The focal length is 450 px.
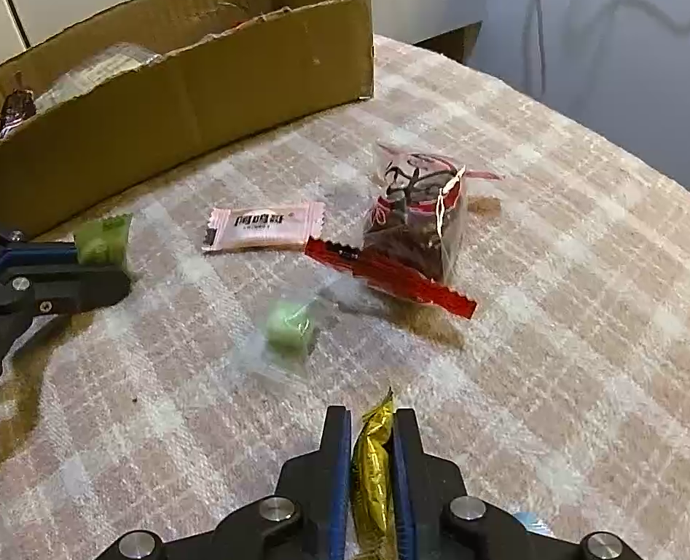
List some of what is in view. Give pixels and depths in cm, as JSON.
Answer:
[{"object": "crinkled yellow-gold wrapped candy", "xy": [371, 473], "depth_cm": 11.1}, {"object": "pink-and-white checked tablecloth", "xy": [616, 314], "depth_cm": 14.3}]

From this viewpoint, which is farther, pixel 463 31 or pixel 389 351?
pixel 463 31

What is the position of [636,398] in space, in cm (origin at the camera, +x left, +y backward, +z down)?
(-9.7, -12.3, 3.8)

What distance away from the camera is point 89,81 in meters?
0.208

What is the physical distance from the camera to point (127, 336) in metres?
0.156

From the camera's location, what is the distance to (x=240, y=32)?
0.177 metres

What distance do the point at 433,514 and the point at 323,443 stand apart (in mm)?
33

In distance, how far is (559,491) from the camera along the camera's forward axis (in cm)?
10.9

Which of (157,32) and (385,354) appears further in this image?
(157,32)

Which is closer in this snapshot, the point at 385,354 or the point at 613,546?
the point at 613,546

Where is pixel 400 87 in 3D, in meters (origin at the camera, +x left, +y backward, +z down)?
(-0.031, -0.245, -0.113)

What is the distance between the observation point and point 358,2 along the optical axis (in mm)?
193

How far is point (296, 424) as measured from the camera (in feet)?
0.431

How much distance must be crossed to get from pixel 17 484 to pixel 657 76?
0.731m

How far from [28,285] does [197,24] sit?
0.877 feet

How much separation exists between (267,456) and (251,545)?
6.2 centimetres

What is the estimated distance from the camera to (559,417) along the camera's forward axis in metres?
0.124

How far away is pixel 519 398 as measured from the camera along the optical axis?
12.9 centimetres
